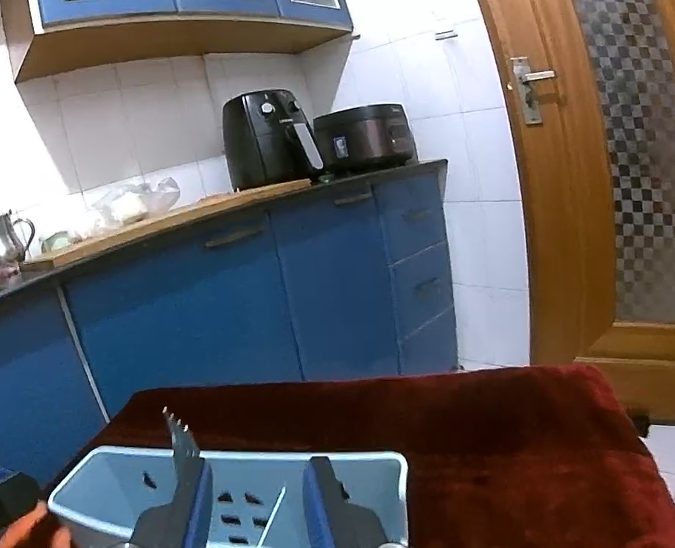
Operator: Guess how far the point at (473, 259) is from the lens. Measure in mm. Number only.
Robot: 1543
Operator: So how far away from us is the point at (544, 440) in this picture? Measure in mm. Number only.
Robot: 336
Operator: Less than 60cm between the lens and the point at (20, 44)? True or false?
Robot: false
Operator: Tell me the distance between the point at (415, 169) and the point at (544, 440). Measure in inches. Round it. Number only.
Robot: 44
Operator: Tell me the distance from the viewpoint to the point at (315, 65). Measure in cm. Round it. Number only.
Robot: 168
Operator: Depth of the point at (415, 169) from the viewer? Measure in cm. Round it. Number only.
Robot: 135
